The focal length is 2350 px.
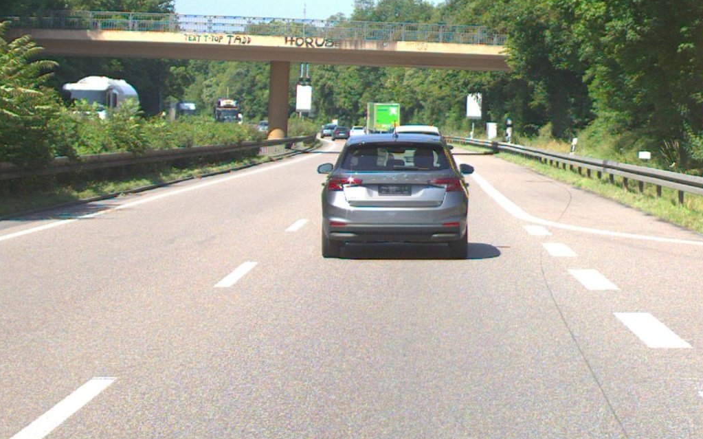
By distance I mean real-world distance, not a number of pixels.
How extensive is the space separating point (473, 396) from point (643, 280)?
10212 millimetres

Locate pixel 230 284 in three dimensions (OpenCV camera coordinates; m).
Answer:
(-1.14, 0.61, 22.36)

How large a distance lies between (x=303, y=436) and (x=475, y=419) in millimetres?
1077

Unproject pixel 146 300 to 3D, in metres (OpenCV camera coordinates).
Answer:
(-1.78, 0.70, 20.53)

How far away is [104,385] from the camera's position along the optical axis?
1379 cm

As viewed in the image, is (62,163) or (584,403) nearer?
(584,403)

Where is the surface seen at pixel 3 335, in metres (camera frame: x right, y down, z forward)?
(-2.48, 0.82, 17.00)

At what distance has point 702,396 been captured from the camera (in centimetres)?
1346

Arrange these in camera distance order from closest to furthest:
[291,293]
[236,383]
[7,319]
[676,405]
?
[676,405]
[236,383]
[7,319]
[291,293]

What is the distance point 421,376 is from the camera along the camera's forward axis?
14.5 metres

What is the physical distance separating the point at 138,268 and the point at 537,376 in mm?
10654

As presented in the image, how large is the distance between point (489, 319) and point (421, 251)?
9.57m

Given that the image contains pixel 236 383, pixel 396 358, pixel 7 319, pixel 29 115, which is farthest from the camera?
pixel 29 115

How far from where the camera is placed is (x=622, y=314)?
1929 centimetres

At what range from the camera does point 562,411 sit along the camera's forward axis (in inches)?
502

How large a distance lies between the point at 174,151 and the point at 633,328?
44.7 metres

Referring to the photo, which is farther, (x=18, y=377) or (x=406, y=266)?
(x=406, y=266)

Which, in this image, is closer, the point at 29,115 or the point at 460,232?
the point at 460,232

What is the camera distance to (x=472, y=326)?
18.1 metres

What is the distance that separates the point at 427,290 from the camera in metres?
21.8

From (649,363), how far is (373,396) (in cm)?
278

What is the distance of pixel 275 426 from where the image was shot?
39.3ft

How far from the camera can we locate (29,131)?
37.9 m
